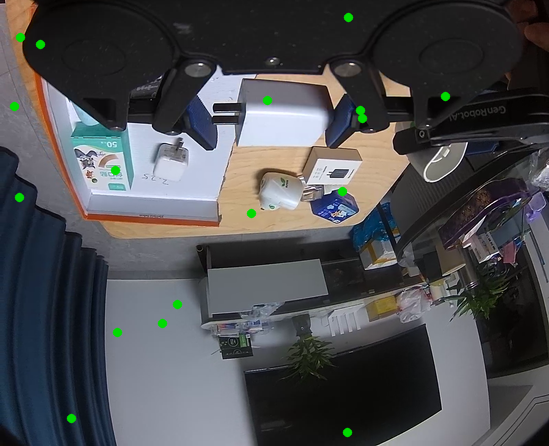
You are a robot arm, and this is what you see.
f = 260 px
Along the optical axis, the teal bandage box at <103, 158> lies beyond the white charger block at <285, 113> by 14.8 cm.
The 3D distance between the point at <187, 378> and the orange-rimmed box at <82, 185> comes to 145.5 cm.
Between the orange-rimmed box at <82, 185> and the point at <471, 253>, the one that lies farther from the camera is the point at <471, 253>.
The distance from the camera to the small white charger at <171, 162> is 29.3 cm.
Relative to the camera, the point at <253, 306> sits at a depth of 115.8 cm.
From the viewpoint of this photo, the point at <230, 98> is 26.7 cm away.
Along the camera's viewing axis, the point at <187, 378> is 123.5 cm out.
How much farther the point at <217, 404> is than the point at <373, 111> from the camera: 109.1 cm.
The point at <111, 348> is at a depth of 121.0 cm.
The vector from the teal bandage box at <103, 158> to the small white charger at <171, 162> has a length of 8.8 cm.
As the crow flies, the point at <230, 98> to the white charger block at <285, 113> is 18.4 cm.
